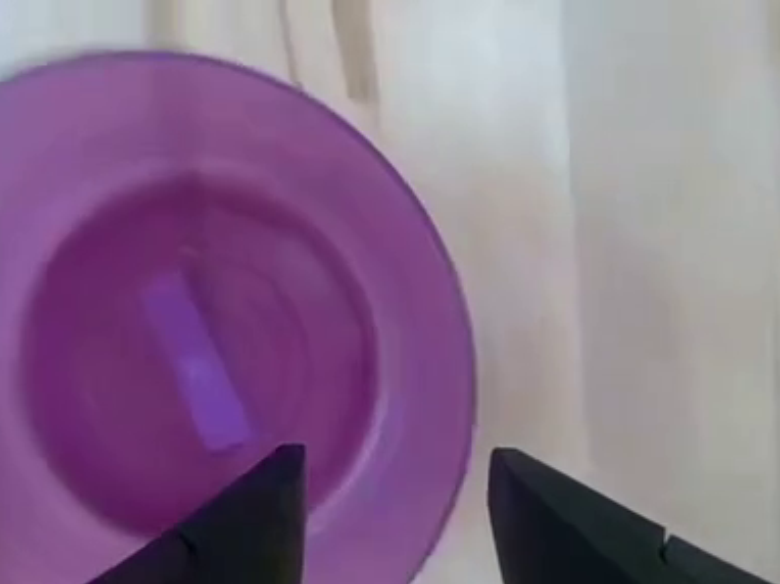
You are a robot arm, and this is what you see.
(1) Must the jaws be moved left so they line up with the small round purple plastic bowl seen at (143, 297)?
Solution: Yes
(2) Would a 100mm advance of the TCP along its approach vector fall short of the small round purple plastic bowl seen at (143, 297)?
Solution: No
